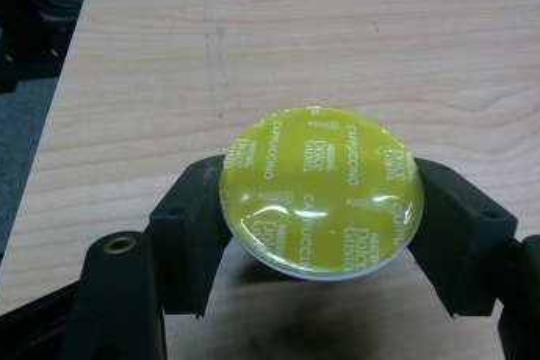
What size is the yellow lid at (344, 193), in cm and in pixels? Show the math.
Physical span ~ 5.3 cm
Opposite edges: (221, 193), (421, 193)
Span in pixels = 421 - 221 = 200 px
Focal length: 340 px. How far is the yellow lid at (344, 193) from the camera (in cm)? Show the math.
Depth = focal length * physical span / span in pixels = 340 * 5.3 / 200 = 9.0 cm
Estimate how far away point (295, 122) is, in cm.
10.1
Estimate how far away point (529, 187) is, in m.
0.136
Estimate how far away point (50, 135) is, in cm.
15.5
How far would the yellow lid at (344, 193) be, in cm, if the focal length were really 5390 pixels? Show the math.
Depth = focal length * physical span / span in pixels = 5390 * 5.3 / 200 = 142.8 cm
